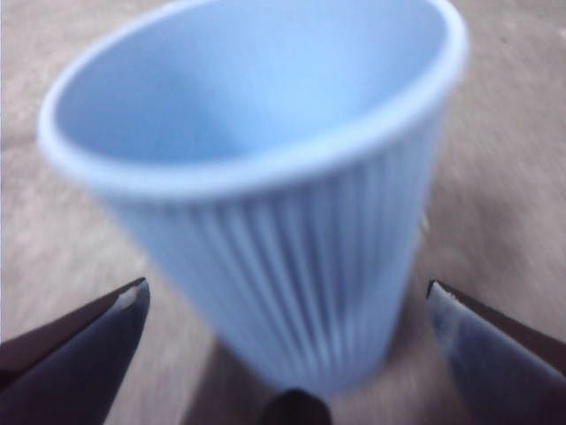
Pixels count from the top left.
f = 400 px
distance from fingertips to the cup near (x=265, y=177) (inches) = 3.4
